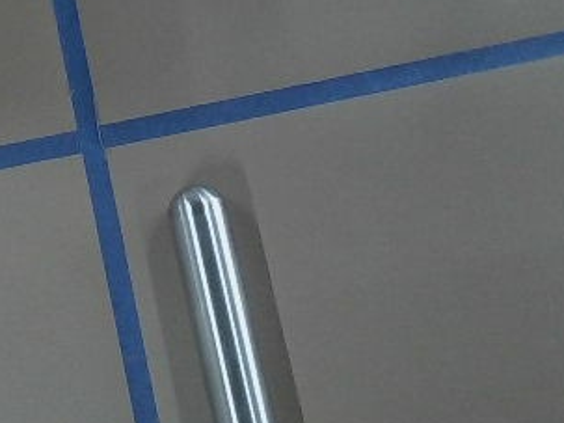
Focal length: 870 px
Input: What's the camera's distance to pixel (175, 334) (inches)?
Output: 14.0 in from the camera.
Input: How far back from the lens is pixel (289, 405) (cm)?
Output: I'd estimate 35.8 cm.
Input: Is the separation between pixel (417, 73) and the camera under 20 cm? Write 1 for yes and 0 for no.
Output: 0
